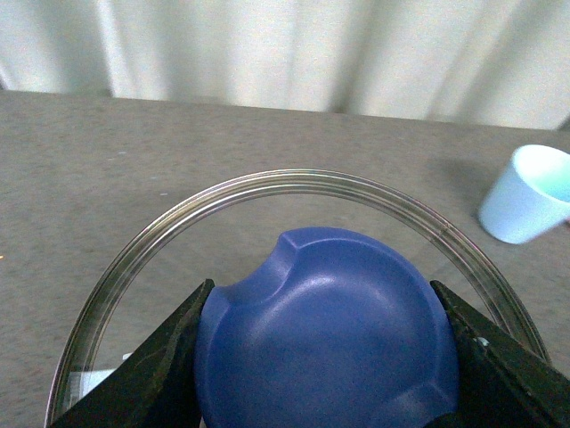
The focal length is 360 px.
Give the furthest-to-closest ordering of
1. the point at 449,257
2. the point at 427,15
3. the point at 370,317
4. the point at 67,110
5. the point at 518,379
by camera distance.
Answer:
1. the point at 67,110
2. the point at 427,15
3. the point at 449,257
4. the point at 370,317
5. the point at 518,379

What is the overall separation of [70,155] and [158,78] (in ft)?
0.457

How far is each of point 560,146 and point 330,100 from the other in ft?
1.115

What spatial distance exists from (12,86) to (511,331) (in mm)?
560

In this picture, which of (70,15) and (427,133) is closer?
(70,15)

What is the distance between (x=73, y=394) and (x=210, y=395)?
0.073m

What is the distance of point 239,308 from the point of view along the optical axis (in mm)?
83

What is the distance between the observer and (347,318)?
0.087m

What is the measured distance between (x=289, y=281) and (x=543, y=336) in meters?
0.335

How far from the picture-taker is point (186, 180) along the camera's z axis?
1.244 feet

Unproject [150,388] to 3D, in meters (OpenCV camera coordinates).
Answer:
(-0.024, 0.030, 0.062)

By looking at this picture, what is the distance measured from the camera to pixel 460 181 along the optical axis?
0.428 meters

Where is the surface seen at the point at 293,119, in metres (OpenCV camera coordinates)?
(0.012, -0.131, 0.465)

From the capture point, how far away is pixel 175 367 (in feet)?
0.230

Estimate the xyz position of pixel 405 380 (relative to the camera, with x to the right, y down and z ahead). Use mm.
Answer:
(27, 36, 79)

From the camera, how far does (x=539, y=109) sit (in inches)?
19.54

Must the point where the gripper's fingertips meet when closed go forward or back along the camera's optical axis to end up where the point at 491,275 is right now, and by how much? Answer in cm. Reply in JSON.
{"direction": "forward", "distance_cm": 4.2}

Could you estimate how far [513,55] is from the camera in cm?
44.3

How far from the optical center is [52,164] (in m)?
0.374

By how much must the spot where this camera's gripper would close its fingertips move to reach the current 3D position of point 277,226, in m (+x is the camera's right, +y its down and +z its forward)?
(-0.015, -0.015, 0.238)

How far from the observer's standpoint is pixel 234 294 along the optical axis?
85 millimetres

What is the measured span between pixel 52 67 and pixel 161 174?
0.658 feet

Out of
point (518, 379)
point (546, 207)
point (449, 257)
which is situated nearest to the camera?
point (518, 379)

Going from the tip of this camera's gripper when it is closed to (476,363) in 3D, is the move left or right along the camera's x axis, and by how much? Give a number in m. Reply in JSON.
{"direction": "right", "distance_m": 0.032}

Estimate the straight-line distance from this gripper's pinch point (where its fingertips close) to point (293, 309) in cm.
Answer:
1.6

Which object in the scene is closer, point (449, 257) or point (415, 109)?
point (449, 257)

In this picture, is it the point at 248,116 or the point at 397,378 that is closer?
the point at 397,378
